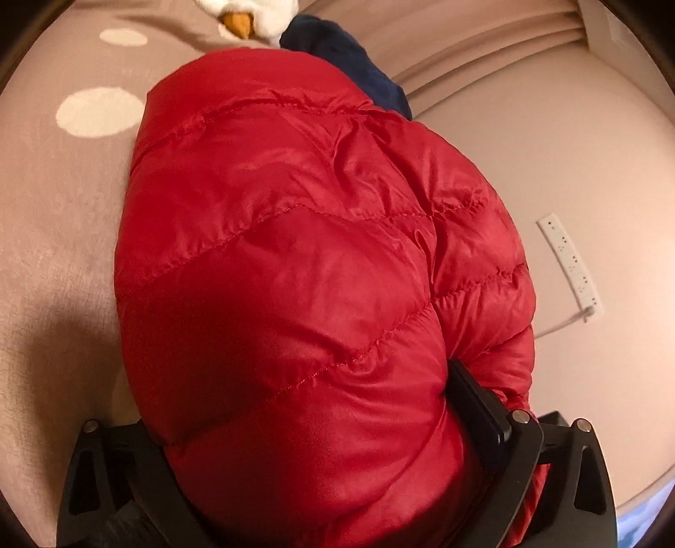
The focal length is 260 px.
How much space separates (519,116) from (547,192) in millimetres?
414

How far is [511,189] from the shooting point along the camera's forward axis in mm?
769

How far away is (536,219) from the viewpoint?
69.9 cm

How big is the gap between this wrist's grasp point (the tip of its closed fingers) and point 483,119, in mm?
1273

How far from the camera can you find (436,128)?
100.6 centimetres

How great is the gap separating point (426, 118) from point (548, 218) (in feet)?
2.532

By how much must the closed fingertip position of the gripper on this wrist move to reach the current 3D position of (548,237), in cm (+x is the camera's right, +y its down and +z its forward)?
(73.5, -21.3, 53.4)

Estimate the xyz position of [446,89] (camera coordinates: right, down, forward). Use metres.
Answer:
(0.574, -1.033, 0.963)

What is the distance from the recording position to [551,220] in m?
0.661

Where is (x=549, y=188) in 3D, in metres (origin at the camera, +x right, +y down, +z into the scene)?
(0.793, -0.376, 0.668)

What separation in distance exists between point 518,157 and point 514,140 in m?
0.099

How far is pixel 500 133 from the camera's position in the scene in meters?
0.802

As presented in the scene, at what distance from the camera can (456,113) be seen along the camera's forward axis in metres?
0.943

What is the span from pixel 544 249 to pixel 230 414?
0.975 m

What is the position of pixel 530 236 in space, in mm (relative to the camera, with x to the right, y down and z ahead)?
(679, -184, 710)

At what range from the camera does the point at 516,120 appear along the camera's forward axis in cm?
75.3

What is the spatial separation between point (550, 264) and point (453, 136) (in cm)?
70.5

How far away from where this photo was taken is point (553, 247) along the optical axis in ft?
2.133

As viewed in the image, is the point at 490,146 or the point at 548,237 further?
the point at 490,146

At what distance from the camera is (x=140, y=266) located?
0.062 meters

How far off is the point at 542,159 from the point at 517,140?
0.456ft
